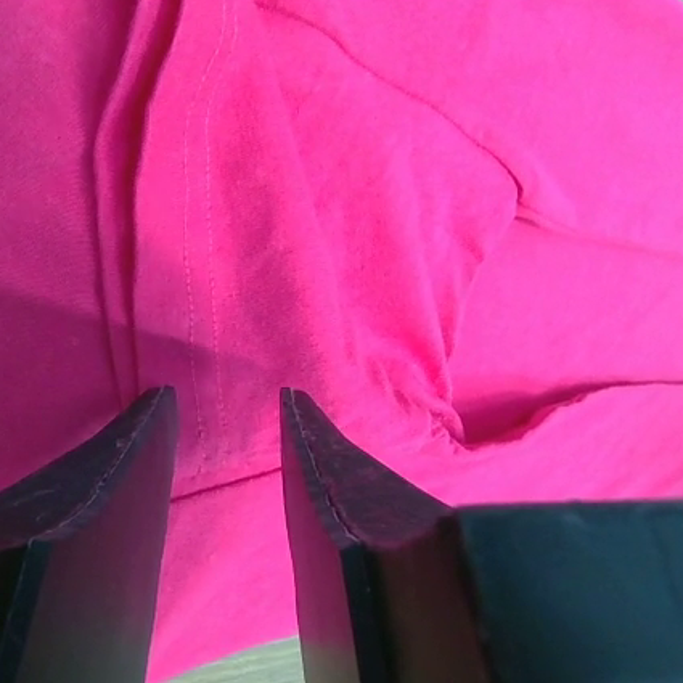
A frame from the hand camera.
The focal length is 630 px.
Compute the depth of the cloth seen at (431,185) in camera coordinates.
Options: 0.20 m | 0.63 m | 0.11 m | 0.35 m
0.20 m

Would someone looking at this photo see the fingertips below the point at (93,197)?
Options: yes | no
yes

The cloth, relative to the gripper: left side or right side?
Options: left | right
right

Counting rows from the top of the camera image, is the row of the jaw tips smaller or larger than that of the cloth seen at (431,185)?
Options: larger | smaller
larger

